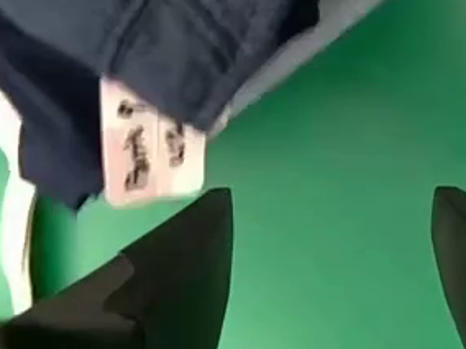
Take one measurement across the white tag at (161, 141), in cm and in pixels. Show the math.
Real span: about 3.6 cm
Opposite edges: (101, 144), (205, 140)
Span in the image = sqrt((205 - 101)^2 + (144 - 140)^2) = 104 px
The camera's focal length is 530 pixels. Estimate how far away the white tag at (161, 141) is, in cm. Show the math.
Distance = focal length * real span / span in the image = 530 * 3.6 / 104 = 18.3 cm
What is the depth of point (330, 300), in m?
0.261
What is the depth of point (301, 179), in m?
0.258
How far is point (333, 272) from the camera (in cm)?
25.8
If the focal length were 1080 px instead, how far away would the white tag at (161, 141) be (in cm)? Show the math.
Distance = focal length * real span / span in the image = 1080 * 3.6 / 104 = 37.4 cm
